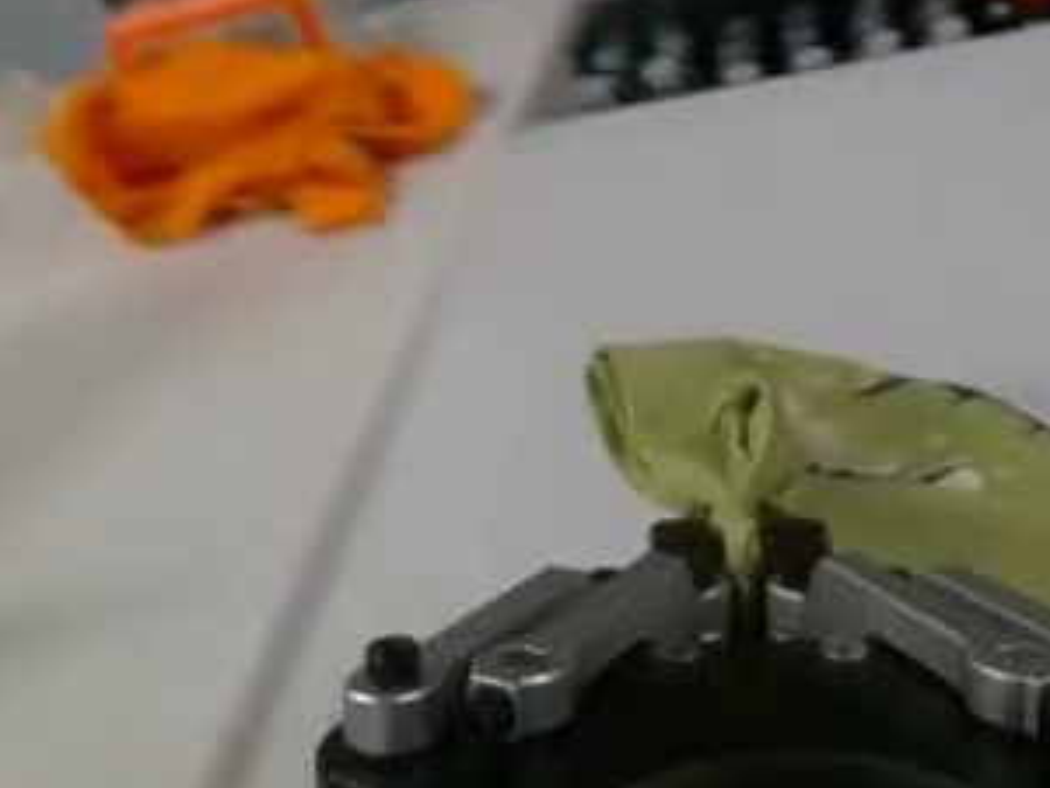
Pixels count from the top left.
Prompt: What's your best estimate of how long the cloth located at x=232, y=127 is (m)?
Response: It measures roughly 0.231 m.

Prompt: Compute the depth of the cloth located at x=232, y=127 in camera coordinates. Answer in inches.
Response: Roughly 26.4 in from the viewpoint.

